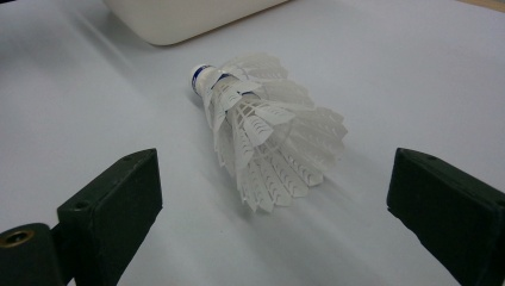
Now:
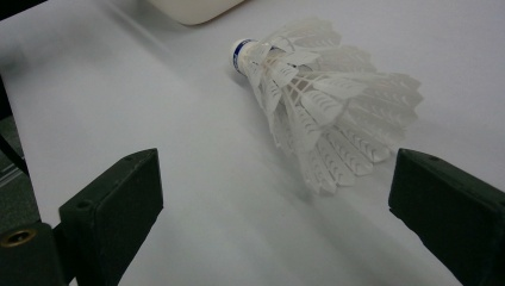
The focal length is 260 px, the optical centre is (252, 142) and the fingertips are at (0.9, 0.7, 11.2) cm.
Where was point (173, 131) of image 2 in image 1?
[124, 143]
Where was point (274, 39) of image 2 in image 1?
[229, 68]
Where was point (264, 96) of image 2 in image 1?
[214, 117]
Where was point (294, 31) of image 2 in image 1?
[247, 62]
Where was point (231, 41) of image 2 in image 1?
[193, 64]
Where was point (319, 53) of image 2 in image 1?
[262, 83]
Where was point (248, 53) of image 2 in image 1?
[205, 77]
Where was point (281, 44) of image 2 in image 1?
[237, 73]
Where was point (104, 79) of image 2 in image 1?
[60, 86]
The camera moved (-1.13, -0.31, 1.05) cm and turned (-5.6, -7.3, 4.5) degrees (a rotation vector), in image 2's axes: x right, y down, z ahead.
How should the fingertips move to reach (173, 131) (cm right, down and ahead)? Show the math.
Same point in image 1: (124, 143)
Lens distortion: small, but there's too little parallax to triangulate reliably
Estimated depth ≈ 18.2 cm
Right of the camera = (x - centre x) * depth / focal length = (173 - 252) * 18.2 / 260 = -5.5 cm
Down from the camera = (y - centre y) * depth / focal length = (131 - 142) * 18.2 / 260 = -0.8 cm
Offset = (right, down, depth) - fingertips = (-5.5, -0.8, 18.2) - (0.9, 0.7, 11.2) = (-6.4, -1.5, 7.0) cm
Would the fingertips close on that exact spot? no
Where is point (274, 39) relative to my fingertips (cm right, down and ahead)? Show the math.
Same point in image 1: (229, 68)
Lens distortion: small
Without the rotation = (229, 68) rotated by (5.6, 7.3, -4.5) degrees = (255, 41)
Shift in x = 255 - 274 = -19 px
Pixels from centre = 255 - 252 = 3 px
Depth = (focal length * move right - pixels from centre * move ahead) / shift = (260 * (-1.13) - 3 * 1.05) / (-19) = (-293.8 - 3.15) / (-19) = -296.95 / (-19) = 15.6 cm
Right of the camera = (x - centre x) * depth / focal length = (274 - 252) * 15.6 / 260 = 1.3 cm
Down from the camera = (y - centre y) * depth / focal length = (39 - 142) * 15.6 / 260 = -6.2 cm
Offset = (right, down, depth) - fingertips = (1.3, -6.2, 15.6) - (0.9, 0.7, 11.2) = (0.4, -6.9, 4.4) cm
Would the fingertips close on that exact spot? no
